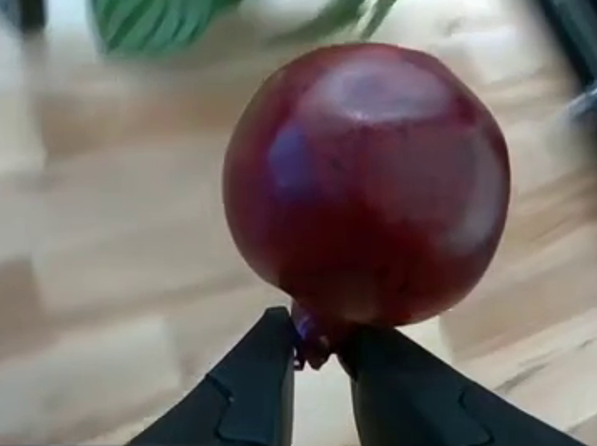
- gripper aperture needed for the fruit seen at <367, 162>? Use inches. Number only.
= 1.7
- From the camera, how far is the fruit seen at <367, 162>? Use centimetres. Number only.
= 7.5
